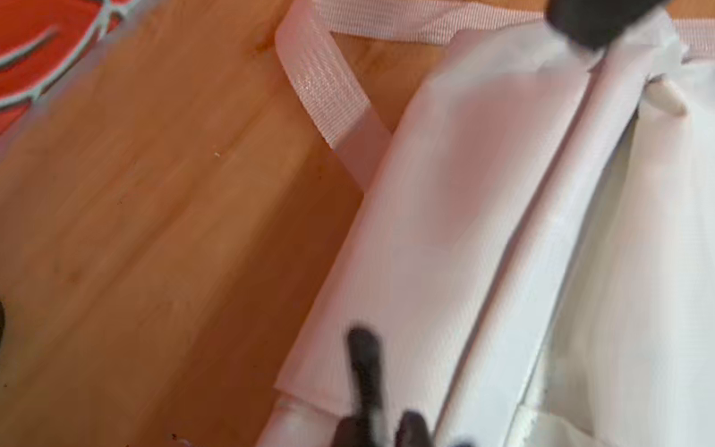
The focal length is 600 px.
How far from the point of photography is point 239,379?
0.27 metres

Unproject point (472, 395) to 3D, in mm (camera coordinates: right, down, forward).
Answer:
(26, 35, 143)

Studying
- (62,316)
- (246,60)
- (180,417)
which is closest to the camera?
(180,417)

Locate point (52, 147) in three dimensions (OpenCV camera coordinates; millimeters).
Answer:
(-170, -41, 341)

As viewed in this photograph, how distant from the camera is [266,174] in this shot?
1.008 feet

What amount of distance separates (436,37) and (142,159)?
0.563 feet

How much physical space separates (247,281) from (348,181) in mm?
64

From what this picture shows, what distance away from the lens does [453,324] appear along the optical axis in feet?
0.50

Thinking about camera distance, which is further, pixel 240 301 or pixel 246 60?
pixel 246 60

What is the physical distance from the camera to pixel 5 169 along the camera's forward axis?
339mm

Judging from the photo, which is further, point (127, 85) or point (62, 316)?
point (127, 85)

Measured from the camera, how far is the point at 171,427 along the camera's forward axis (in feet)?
0.86

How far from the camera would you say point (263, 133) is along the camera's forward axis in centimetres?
31.9

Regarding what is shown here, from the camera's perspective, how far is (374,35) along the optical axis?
0.34m

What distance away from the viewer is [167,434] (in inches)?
10.27

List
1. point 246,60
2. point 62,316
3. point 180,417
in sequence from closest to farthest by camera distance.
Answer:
1. point 180,417
2. point 62,316
3. point 246,60

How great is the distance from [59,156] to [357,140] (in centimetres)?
16.7

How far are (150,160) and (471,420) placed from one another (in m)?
0.24

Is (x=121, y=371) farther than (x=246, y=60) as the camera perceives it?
No

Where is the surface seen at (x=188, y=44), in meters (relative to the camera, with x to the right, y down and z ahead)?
(-0.103, -0.104, 0.360)

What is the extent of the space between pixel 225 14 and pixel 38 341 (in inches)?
7.70

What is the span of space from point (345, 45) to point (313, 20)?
2.5cm

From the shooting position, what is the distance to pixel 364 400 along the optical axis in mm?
99
